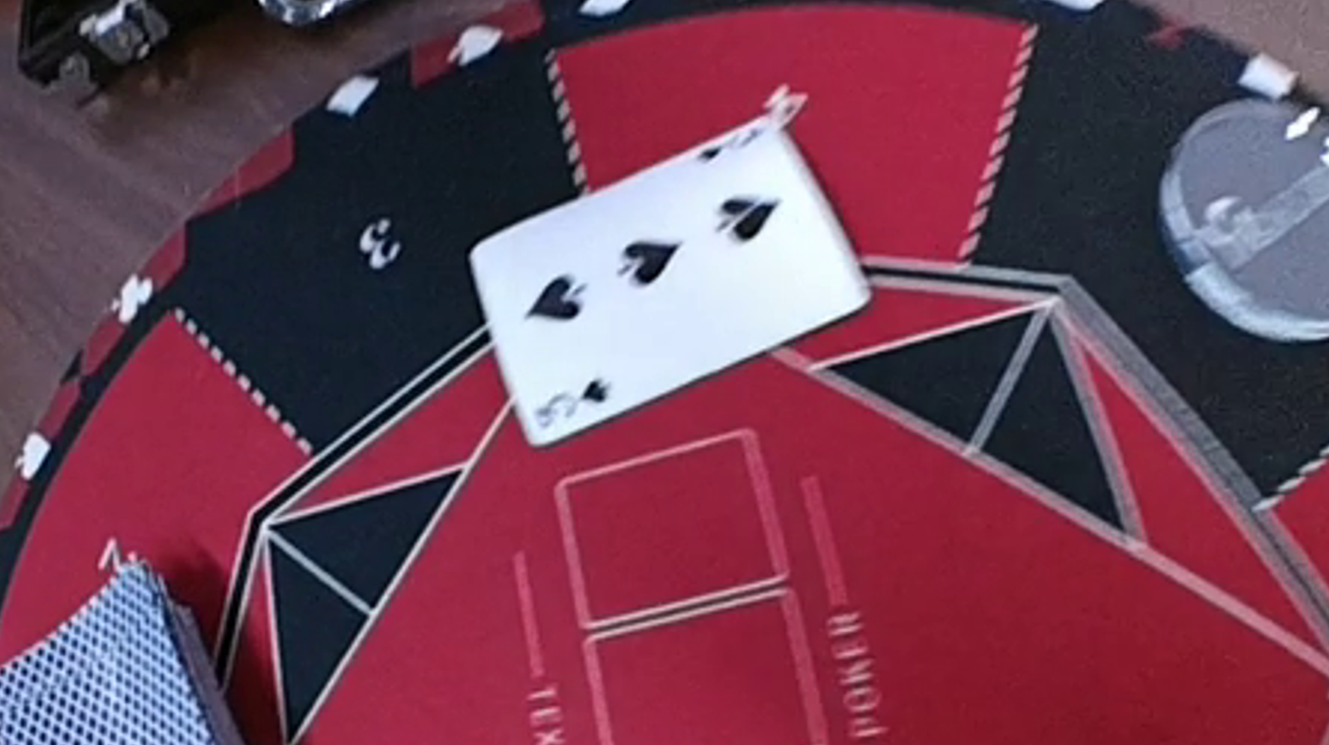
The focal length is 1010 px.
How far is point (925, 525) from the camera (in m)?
0.203
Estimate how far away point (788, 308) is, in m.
0.224
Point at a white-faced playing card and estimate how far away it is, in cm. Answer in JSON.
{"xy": [704, 260], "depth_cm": 22.9}
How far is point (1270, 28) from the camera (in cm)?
20.3
